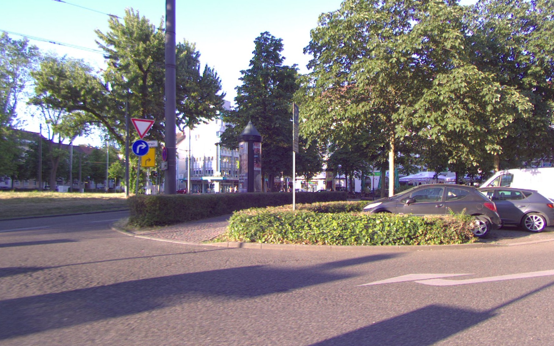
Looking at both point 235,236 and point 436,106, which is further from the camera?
point 436,106

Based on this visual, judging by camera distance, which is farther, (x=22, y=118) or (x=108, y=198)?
(x=22, y=118)

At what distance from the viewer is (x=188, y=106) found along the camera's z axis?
40288mm

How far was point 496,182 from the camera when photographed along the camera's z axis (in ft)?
44.1

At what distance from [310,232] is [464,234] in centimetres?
397

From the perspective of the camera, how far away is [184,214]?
39.2ft

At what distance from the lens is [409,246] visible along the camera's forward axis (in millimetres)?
7437

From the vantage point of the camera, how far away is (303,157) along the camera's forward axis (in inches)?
926

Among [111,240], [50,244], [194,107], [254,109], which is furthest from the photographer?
[194,107]

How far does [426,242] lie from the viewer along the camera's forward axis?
7621mm

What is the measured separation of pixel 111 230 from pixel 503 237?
10962 mm

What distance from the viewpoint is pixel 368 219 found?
26.7ft

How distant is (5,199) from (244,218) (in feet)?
68.3

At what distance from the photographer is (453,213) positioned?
825 centimetres

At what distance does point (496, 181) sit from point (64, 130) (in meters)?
37.5

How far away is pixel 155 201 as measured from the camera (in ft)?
34.6

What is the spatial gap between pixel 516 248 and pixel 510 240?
3.56 feet

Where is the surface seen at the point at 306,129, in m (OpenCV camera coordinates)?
(1.07, -1.48, 11.84)

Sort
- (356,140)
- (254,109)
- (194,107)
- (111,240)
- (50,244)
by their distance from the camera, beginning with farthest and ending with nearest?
(194,107) > (254,109) > (356,140) > (111,240) > (50,244)

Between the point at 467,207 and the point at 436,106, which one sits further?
the point at 436,106

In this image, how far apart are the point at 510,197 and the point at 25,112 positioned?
208 ft

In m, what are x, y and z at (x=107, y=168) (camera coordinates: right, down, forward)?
(-36.58, -0.85, 71.69)

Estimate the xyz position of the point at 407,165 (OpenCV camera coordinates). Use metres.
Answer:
(17.97, -0.94, 45.07)
